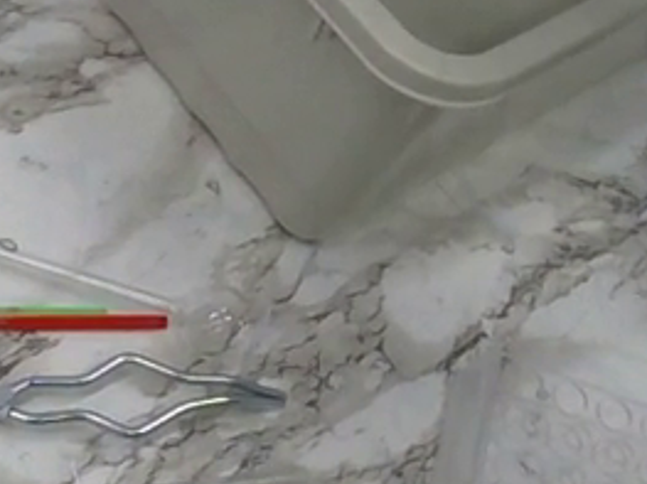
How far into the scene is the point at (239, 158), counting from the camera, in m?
It's about 0.467 m away.
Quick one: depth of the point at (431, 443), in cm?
44.6 cm.
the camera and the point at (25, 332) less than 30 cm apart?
No.
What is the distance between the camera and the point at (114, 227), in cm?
The camera is 44.7 cm from the point at (114, 227).
